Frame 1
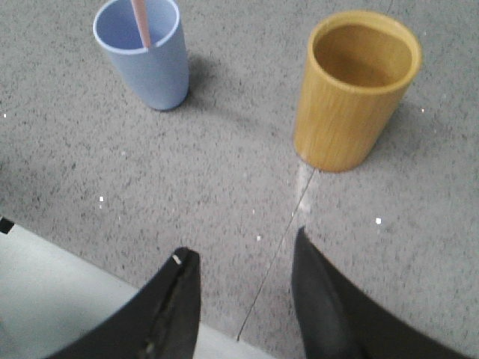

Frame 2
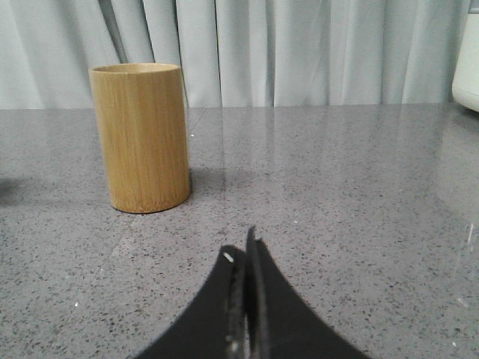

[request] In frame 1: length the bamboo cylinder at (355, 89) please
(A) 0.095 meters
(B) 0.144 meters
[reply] B
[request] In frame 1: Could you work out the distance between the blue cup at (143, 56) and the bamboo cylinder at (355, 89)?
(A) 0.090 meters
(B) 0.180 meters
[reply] B
